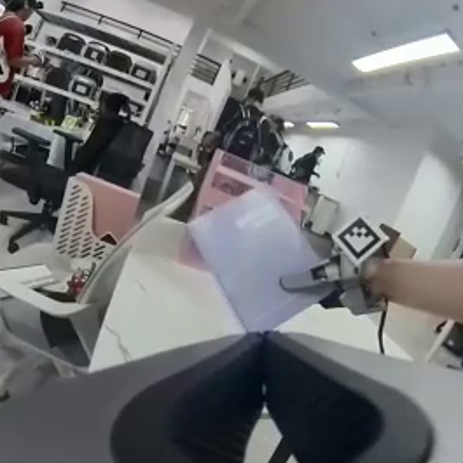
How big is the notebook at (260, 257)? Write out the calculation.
Real span ≈ 25.3 cm
Edge pixels: (227, 203), (295, 315)
Span in the image = √((295 - 227)² + (315 - 203)²) = 131 px
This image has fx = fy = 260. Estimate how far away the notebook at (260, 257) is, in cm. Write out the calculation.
Depth = focal length × real span / span in the image = 260 × 25.3 / 131 = 50.2 cm
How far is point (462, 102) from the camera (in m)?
2.74
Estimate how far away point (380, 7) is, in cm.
200.0
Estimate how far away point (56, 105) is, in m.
3.19
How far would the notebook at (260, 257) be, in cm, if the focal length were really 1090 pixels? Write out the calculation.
Depth = focal length × real span / span in the image = 1090 × 25.3 / 131 = 210.5 cm
